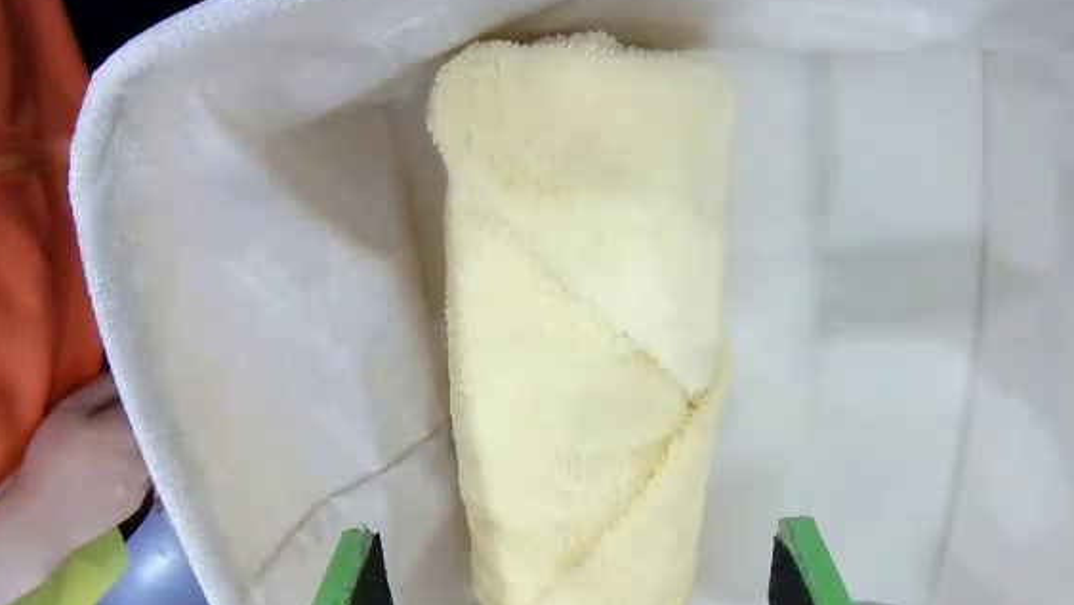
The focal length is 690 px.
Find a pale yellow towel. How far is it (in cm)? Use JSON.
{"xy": [580, 359], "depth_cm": 17.3}
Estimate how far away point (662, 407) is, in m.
0.187
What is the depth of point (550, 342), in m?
0.171
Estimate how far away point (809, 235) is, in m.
0.210
